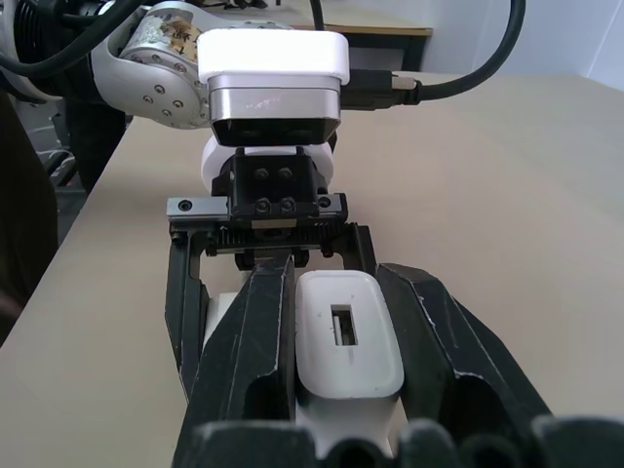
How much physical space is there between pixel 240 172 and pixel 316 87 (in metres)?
0.06

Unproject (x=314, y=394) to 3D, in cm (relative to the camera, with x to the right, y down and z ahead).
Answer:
(0.1, 3.0, 7.2)

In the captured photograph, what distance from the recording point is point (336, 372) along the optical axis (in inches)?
2.95

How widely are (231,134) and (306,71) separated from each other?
0.03 metres

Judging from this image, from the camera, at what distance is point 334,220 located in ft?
0.52

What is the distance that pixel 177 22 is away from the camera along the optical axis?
196mm

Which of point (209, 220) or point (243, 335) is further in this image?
point (209, 220)

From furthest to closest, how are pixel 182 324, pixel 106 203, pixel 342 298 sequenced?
pixel 106 203 → pixel 182 324 → pixel 342 298

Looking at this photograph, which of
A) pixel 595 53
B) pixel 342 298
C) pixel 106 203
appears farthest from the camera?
pixel 595 53

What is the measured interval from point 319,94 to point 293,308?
6.5 centimetres

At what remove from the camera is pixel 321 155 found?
176 mm

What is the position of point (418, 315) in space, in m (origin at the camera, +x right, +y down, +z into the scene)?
(0.021, 0.015, 0.071)

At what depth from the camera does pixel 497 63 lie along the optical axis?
0.419 feet

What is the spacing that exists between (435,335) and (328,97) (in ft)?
0.26

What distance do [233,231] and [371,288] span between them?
79 millimetres

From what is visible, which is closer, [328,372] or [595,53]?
[328,372]

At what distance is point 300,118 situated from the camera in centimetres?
11.8

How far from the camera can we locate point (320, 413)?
0.07 meters

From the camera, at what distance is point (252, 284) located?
0.08m

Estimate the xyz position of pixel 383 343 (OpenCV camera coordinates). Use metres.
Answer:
(0.016, 0.023, 0.080)

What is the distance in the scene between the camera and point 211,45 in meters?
0.11

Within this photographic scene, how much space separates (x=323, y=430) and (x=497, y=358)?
3.8 centimetres

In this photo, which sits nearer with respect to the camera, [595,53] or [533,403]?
[533,403]
